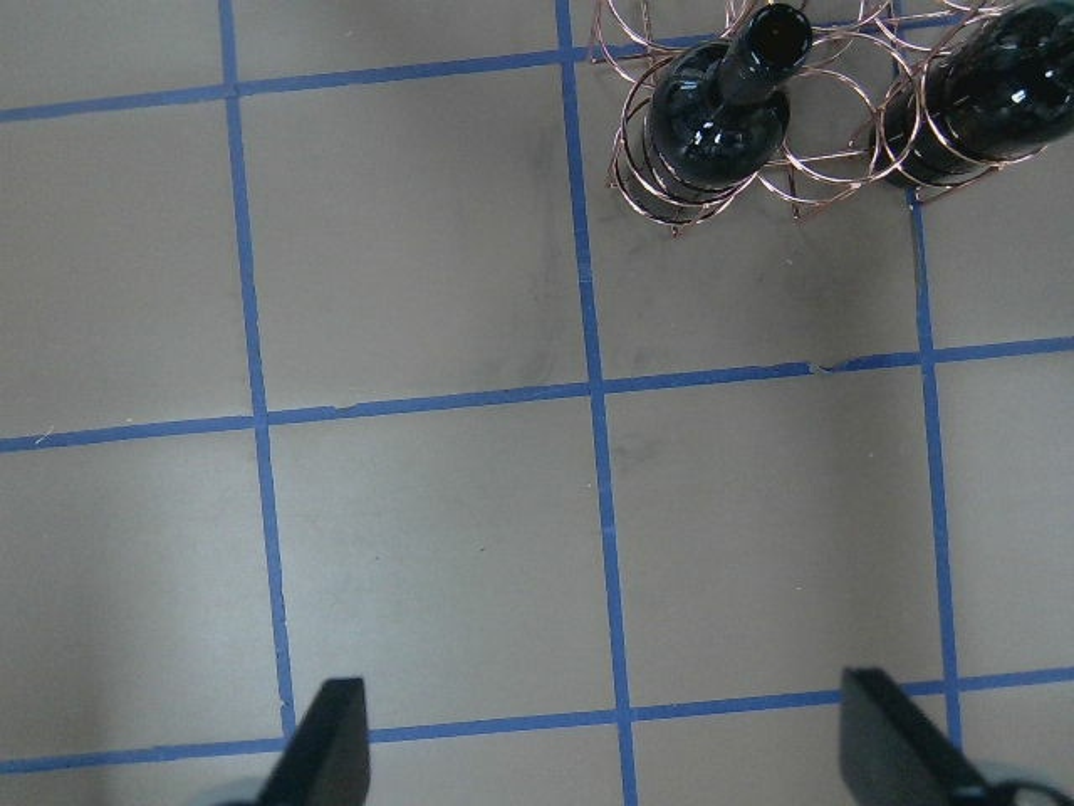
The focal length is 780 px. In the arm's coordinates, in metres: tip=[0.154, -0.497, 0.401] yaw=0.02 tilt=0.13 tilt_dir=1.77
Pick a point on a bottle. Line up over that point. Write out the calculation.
Bottle: at (1001, 93)
Spot straight below the gripper: (573, 501)
Error right in the picture ≈ 0.220 m
Error up in the picture ≈ 0.220 m
Picture right, in the arm's axes = (cos(yaw), sin(yaw)) = (cos(0.02), sin(0.02)) = (1.000, 0.020)
Picture up, in the arm's axes = (-sin(yaw), cos(yaw)) = (-0.020, 1.000)
Move = error right * picture right + error up * picture up = 0.220 * (1.000, 0.020) + 0.220 * (-0.020, 1.000) = (0.216, 0.224) m
Target = tip + move = (0.154, -0.497) + (0.216, 0.224) = (0.370, -0.273) m
Distance to move = sqrt(0.216^2 + 0.224^2) = 0.311 m
Lined up already (within 0.02 m)? 0.311 >= 0.02, so no
